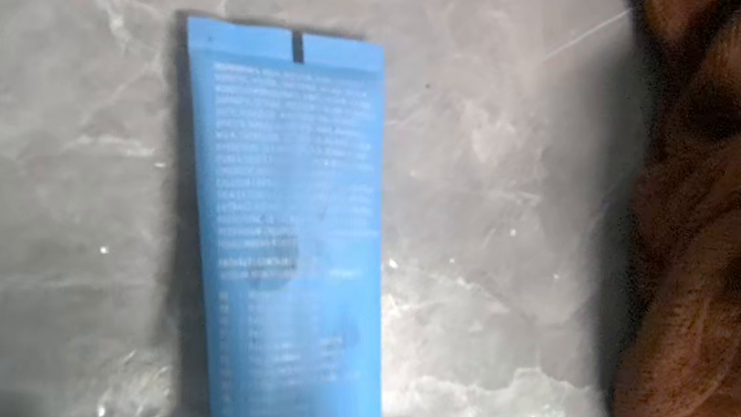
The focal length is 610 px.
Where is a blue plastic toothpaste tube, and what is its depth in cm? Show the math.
Pixel: (286, 90)
Endpoints: (210, 372), (379, 370)
Apparent span = √((379 - 210)² + (372 - 370)²) = 169 px
Real span ≈ 3.4 cm
Distance from the camera = focal length · real span / apparent span = 610 · 3.4 / 169 = 12.3 cm
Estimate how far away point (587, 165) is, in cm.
17.4
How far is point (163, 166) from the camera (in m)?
0.119
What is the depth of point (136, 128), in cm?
11.7
